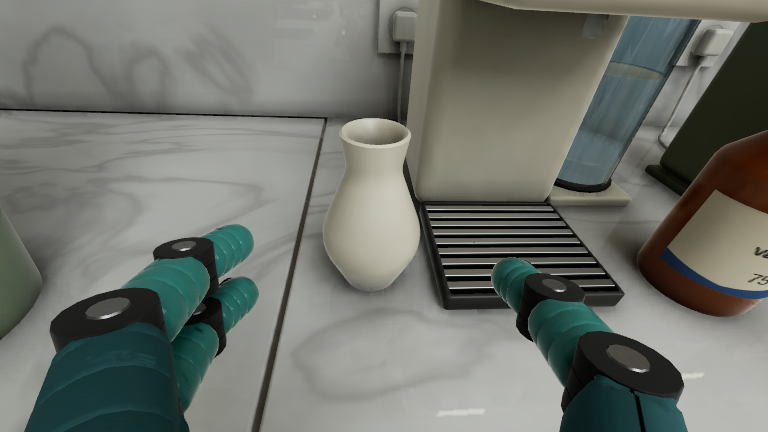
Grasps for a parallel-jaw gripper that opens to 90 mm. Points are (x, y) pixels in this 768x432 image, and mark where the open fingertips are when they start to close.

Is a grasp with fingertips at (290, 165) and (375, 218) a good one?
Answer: No

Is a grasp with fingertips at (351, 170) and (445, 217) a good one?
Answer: No

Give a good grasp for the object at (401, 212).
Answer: [[323, 177], [423, 181]]

